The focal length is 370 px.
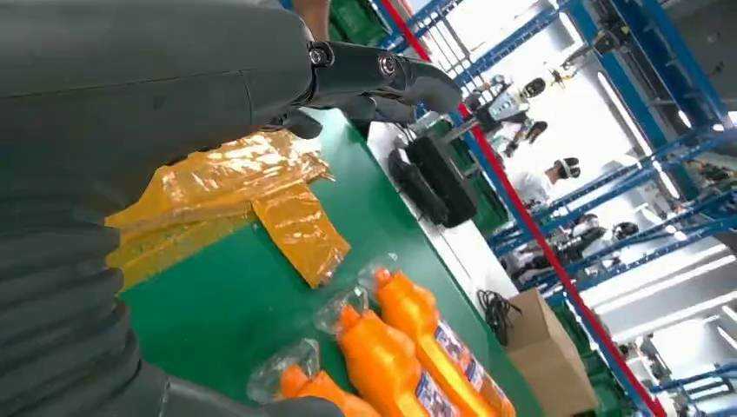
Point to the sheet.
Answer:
[262, 182]

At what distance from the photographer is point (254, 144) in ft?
1.603
